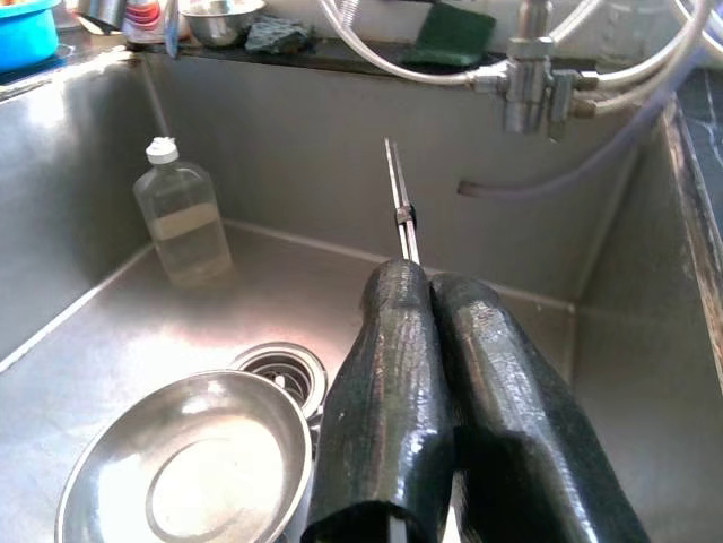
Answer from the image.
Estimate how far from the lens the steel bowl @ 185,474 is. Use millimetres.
376 mm

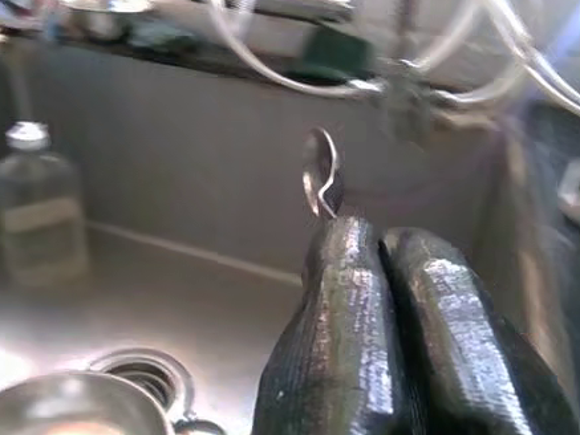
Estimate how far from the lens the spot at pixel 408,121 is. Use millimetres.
370 mm

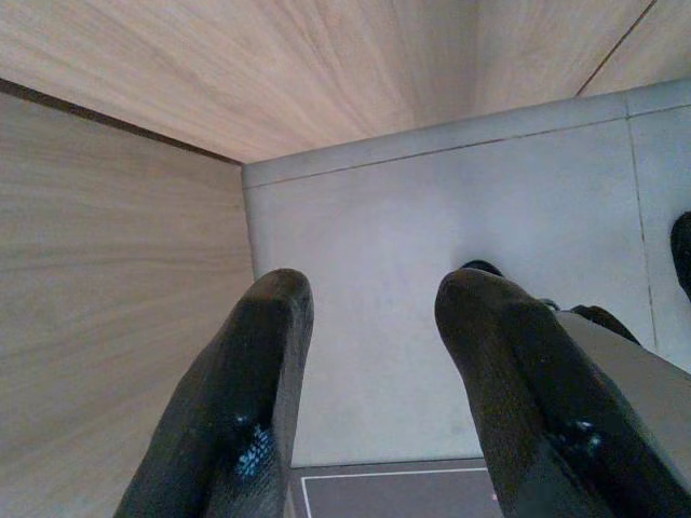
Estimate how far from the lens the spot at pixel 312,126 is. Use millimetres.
560 mm

